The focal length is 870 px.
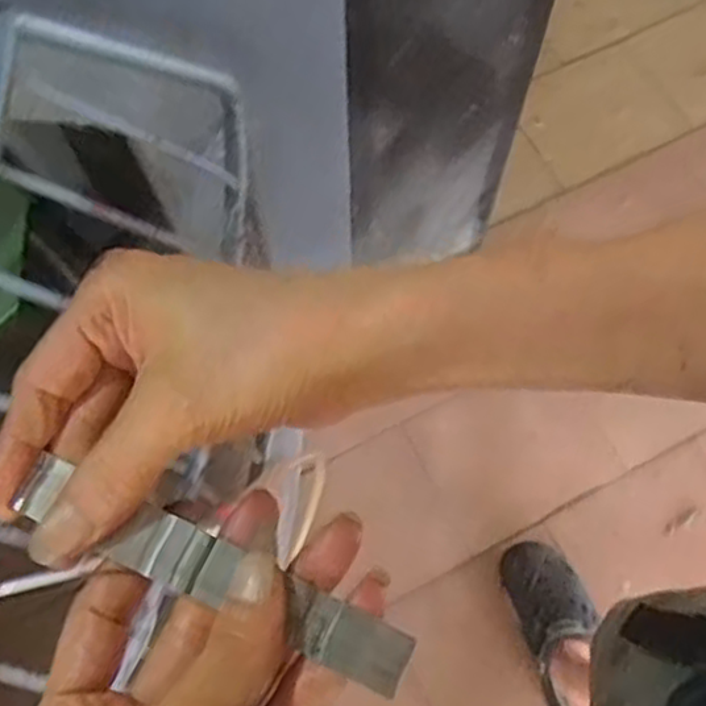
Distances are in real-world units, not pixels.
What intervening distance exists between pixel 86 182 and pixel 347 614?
48.83 inches

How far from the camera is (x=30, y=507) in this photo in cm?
29.5

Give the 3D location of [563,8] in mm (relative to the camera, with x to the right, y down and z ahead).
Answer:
(433, -710, 1746)

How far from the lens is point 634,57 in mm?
1773

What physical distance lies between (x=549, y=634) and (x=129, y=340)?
1.18 m

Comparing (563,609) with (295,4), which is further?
(563,609)

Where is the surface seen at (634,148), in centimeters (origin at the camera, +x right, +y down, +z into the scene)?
(54.8, -40.0, 166.8)

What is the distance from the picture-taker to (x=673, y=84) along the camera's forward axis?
1.74 metres

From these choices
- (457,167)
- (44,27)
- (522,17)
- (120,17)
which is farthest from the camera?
(457,167)

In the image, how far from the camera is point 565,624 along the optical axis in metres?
1.32

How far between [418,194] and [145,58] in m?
0.64

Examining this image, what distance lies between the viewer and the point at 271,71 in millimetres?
845

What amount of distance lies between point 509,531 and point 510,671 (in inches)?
8.46

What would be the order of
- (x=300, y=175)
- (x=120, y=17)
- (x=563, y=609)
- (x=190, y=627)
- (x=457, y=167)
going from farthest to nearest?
(x=563, y=609)
(x=457, y=167)
(x=300, y=175)
(x=120, y=17)
(x=190, y=627)

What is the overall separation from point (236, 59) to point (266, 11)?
0.06 meters

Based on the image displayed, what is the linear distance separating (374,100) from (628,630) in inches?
23.94

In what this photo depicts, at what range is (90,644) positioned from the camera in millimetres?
281

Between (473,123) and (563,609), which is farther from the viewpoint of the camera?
(563,609)

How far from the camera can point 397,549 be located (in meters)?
1.45

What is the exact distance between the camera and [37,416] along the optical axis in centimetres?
29.1

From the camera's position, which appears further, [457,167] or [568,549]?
[568,549]

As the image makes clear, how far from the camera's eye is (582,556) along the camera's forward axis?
4.786ft

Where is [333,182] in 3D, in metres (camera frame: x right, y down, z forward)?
(-0.025, -0.223, 1.122)
